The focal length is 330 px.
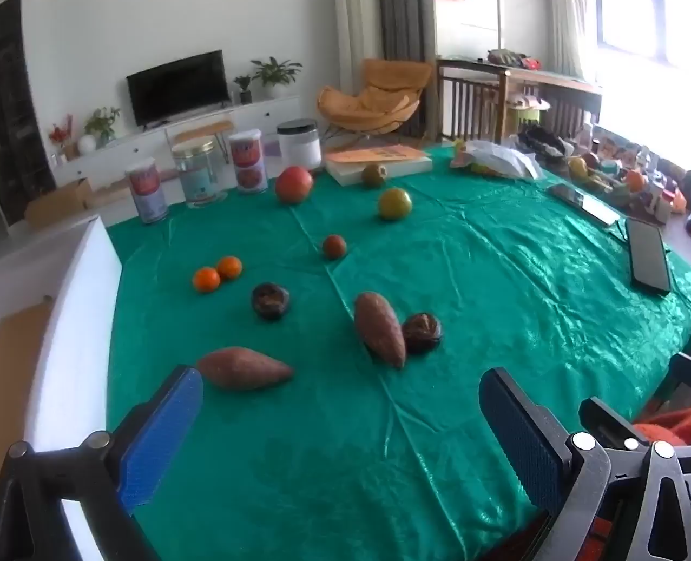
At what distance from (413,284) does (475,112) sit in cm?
223.9

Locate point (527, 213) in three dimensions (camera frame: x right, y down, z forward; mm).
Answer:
(313, -113, 504)

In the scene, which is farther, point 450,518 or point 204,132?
point 204,132

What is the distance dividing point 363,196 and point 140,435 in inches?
22.95

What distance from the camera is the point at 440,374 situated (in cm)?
28.6

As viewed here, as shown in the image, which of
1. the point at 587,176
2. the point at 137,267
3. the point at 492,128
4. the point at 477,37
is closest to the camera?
the point at 137,267

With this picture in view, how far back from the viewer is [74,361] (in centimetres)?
24.0

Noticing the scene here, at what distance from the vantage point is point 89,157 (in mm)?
2161

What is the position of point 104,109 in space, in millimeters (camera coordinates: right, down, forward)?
(-2124, -1498, 2082)

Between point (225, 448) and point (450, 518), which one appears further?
point (225, 448)

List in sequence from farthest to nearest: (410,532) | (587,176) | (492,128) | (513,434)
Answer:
(492,128) > (587,176) > (410,532) > (513,434)

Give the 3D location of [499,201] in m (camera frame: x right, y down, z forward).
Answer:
(0.280, -0.141, 0.548)

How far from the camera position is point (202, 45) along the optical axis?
2172 mm

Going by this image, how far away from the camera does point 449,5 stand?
1.936m

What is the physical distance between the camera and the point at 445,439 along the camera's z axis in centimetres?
23.5

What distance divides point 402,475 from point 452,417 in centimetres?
6.5

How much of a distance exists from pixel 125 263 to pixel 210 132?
98.04 inches

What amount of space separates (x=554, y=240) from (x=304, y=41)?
3.013 m

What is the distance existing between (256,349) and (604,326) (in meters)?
0.388

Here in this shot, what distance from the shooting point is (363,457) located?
23.2cm

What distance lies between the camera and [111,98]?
6.775ft

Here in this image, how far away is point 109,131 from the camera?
2.196m

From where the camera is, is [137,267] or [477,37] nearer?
[137,267]
